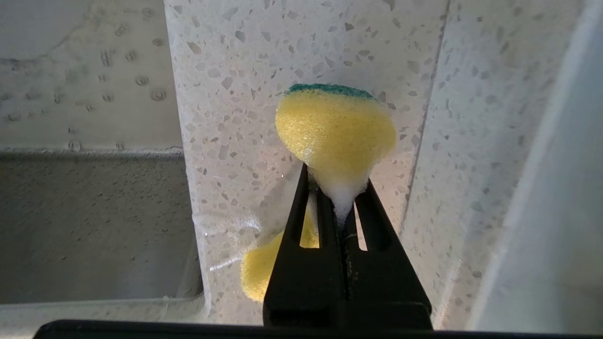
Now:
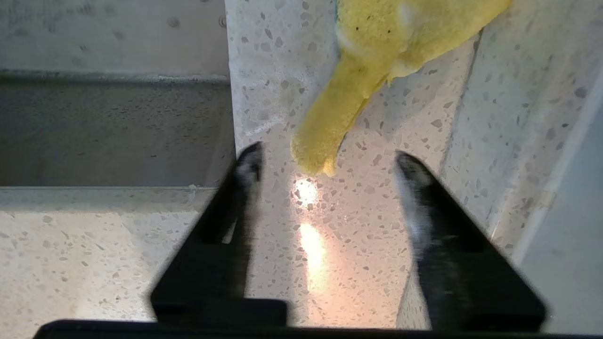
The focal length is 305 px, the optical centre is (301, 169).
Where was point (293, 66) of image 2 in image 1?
[248, 219]
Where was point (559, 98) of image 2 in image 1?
[462, 278]
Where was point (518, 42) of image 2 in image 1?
[434, 216]
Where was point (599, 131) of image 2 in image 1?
[496, 306]
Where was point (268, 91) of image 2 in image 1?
[227, 237]
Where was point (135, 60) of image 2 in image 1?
[121, 139]
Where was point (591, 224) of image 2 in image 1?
out of view
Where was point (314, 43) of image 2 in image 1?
[265, 201]
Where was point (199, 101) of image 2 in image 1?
[181, 182]
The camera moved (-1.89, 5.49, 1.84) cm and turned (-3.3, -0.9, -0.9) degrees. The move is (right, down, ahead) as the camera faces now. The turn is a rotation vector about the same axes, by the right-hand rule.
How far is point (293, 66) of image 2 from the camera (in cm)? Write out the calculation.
Same point in image 1: (248, 219)
Lens distortion: small
Without the rotation = (248, 219) rotated by (3.3, 0.9, 0.9) degrees = (253, 200)
Parallax in y = 200 − 66 = 134 px
Pixels from centre = 200 − 169 = 31 px
Depth = (focal length × move down − pixels from centre × move ahead) ÷ parallax = (305 × 5.49 − 31 × 1.84) ÷ 134 = (1674.45 − 57.04) ÷ 134 = 1617.41 ÷ 134 = 12.1 cm
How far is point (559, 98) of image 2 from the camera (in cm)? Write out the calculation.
Same point in image 1: (462, 278)
Lens distortion: small
Without the rotation = (462, 278) rotated by (3.3, 0.9, 0.9) degrees = (463, 262)
Parallax in y = 262 − 98 = 164 px
Pixels from centre = 262 − 169 = 93 px
Depth = (focal length × move down − pixels from centre × move ahead) ÷ parallax = (305 × 5.49 − 93 × 1.84) ÷ 164 = (1674.45 − 171.12) ÷ 164 = 1503.33 ÷ 164 = 9.2 cm
